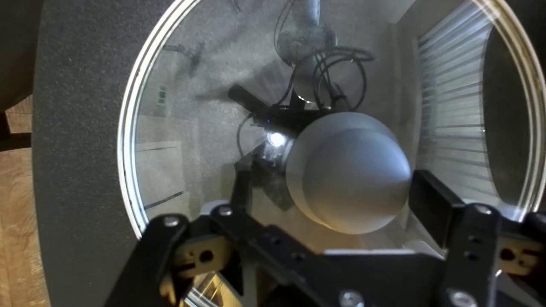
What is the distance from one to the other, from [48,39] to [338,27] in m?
0.17

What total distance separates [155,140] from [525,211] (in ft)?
0.79

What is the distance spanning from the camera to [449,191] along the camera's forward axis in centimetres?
13.4

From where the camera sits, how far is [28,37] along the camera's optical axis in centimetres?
45.4

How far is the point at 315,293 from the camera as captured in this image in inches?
2.80

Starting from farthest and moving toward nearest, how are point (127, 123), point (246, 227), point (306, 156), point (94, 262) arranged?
point (94, 262) → point (127, 123) → point (306, 156) → point (246, 227)

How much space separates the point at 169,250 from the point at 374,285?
59 millimetres

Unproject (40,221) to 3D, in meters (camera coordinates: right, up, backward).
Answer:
(-0.156, -0.045, -0.209)

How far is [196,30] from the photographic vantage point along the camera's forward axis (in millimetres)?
184

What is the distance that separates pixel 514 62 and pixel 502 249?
13.6 cm

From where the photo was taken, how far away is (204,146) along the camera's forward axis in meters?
0.20

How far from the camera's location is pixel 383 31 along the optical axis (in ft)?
0.62

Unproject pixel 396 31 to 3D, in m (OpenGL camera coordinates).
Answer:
(0.074, 0.074, -0.190)

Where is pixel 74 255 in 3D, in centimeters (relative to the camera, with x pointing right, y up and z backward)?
(-13.7, -6.9, -21.4)

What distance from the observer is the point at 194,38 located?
0.605ft

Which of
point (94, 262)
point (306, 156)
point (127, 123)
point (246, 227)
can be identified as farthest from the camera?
point (94, 262)

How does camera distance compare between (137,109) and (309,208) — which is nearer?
(309,208)

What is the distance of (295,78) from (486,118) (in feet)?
0.41

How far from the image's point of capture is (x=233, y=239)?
10.3 centimetres

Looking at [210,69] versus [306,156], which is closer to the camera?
[306,156]

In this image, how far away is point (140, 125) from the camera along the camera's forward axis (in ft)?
0.63

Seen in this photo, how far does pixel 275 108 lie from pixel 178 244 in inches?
4.68

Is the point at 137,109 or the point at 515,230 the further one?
the point at 137,109
